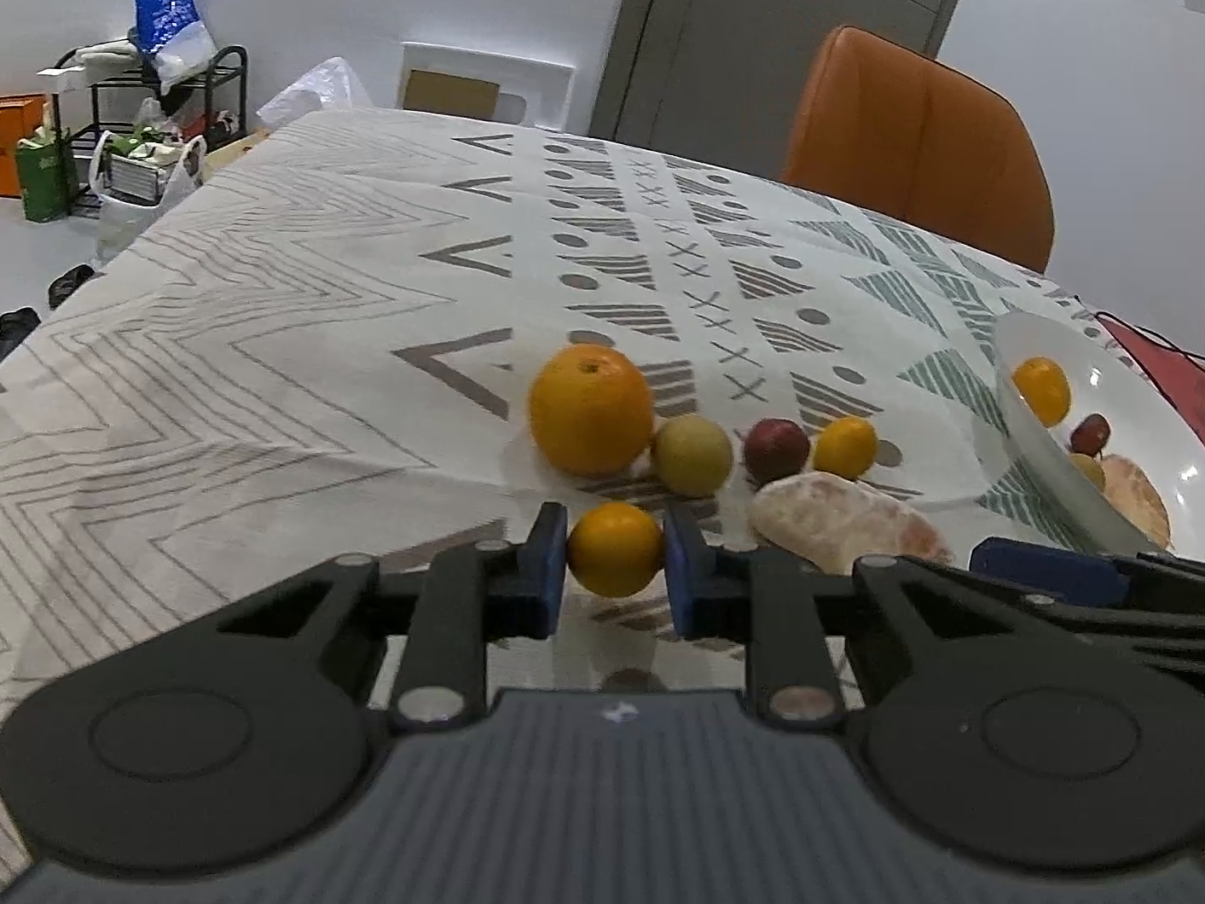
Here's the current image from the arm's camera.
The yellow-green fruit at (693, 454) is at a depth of twenty centimetres.
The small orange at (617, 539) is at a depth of thirteen centimetres.
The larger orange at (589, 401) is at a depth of nineteen centimetres.
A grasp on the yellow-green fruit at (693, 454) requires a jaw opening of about three centimetres.
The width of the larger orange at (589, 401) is four centimetres.
